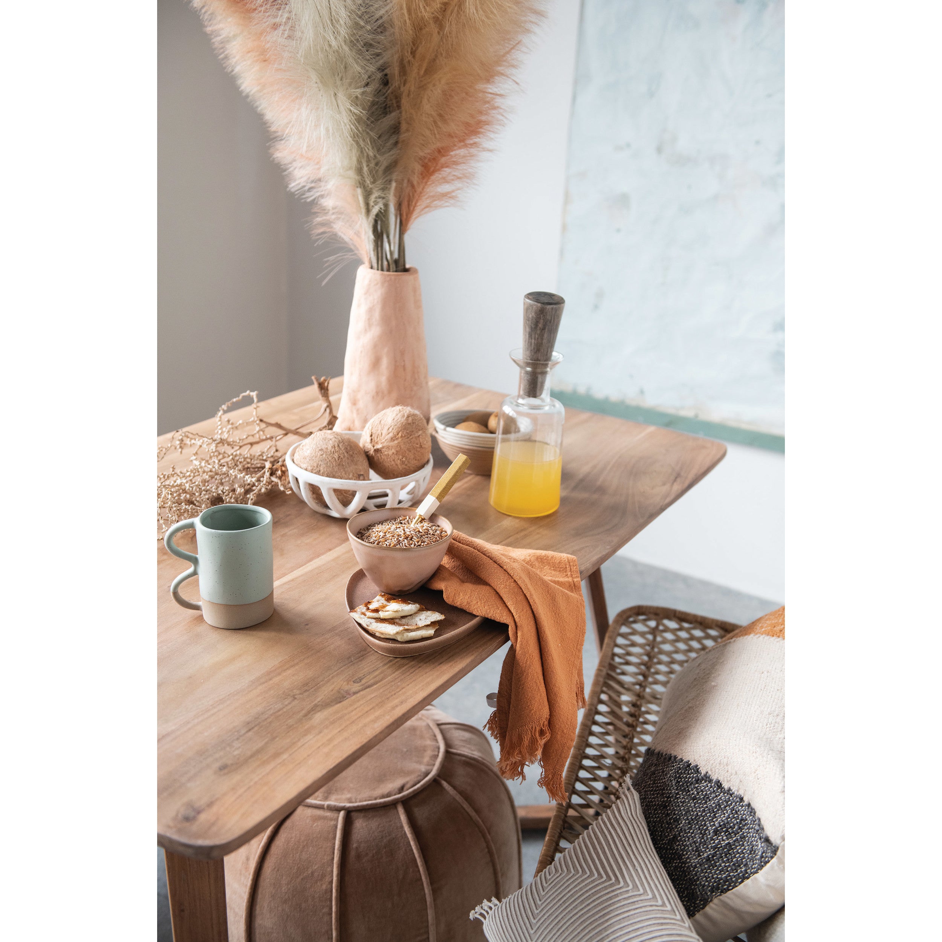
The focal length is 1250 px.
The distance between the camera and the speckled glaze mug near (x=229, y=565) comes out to 1.32 m.
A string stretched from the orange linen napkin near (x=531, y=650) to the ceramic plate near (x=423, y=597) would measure 0.14 m.
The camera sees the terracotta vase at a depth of 1.77 m.
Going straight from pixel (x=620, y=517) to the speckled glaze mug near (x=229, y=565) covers 0.57 m.
